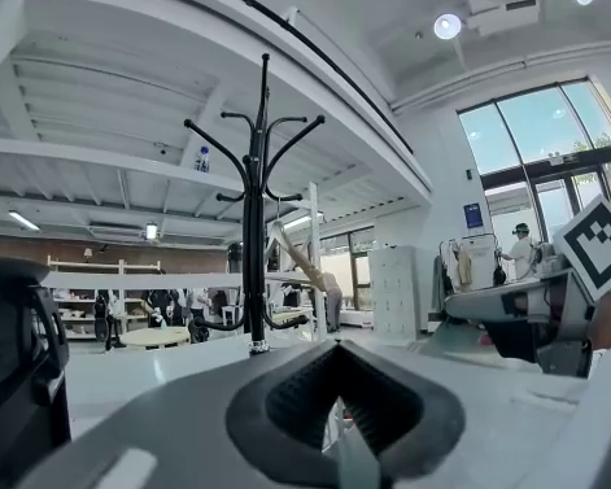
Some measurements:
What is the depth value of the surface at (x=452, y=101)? Around 115.8 in
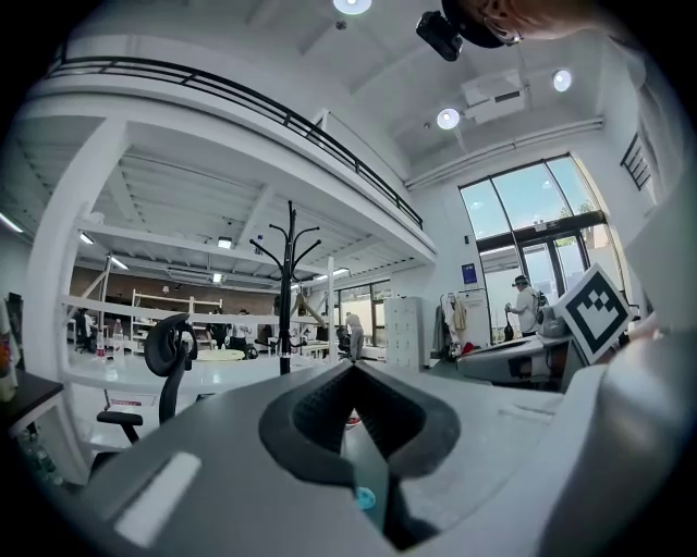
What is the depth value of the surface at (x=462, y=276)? Around 133.2 in
